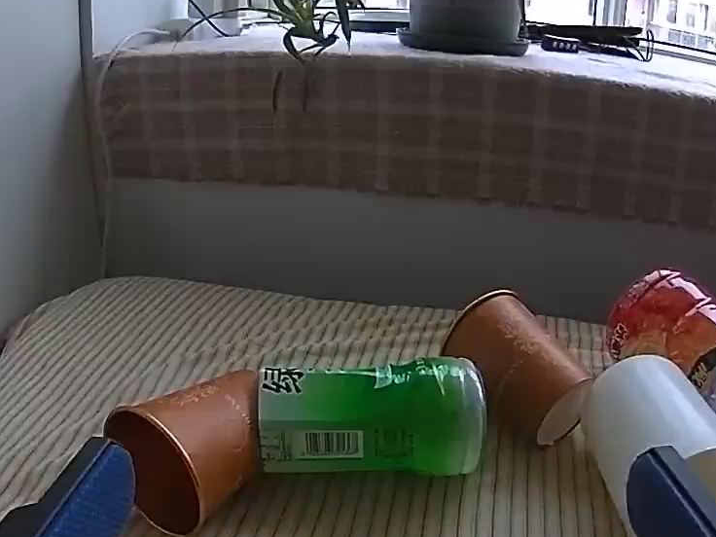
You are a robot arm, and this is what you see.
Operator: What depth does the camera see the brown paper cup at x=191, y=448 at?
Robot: approximately 25.2 cm
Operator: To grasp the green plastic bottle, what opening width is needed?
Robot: approximately 5.4 cm
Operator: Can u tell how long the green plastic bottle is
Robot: approximately 11.3 cm
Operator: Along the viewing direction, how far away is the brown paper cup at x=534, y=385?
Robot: approximately 32.7 cm
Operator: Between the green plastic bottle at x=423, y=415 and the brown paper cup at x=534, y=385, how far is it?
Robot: approximately 7.5 cm
